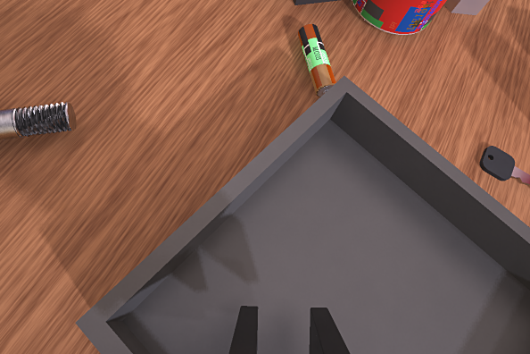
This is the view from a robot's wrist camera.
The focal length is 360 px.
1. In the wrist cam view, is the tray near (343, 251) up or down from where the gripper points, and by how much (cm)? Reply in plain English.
Roughly 2.0 cm up.
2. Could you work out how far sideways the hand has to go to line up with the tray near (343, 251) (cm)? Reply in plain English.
About 3.5 cm to the right.
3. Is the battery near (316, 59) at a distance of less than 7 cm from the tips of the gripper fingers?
no
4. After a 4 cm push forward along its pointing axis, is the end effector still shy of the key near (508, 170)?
yes
